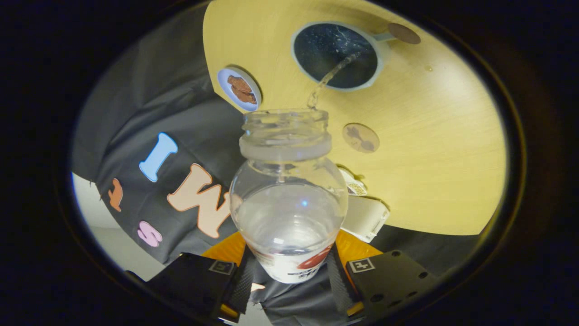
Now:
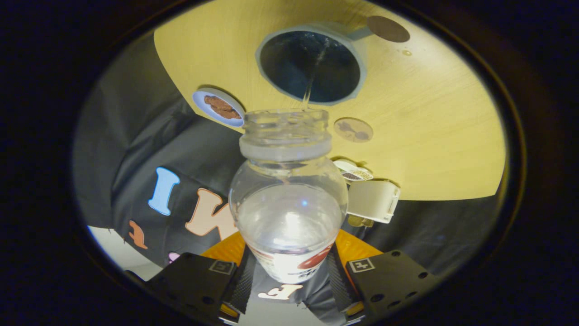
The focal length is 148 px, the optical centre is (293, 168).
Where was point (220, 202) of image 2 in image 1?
[209, 181]
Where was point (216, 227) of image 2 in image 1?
[197, 206]
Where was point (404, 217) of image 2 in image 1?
[385, 242]
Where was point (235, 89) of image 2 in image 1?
[260, 74]
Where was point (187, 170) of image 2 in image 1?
[188, 143]
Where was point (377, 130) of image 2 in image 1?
[384, 142]
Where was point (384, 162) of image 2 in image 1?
[381, 179]
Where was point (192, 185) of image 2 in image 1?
[188, 158]
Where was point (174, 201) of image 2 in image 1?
[165, 170]
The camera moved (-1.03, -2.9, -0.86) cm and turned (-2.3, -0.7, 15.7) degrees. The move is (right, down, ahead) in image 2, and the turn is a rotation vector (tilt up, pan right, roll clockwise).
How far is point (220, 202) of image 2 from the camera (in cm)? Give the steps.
Same point in image 1: (209, 181)
Lens distortion: too large to triangulate
Estimated depth ≈ 59.9 cm
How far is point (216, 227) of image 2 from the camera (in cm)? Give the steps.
Same point in image 1: (197, 206)
Lens distortion: too large to triangulate
Estimated depth ≈ 59.1 cm
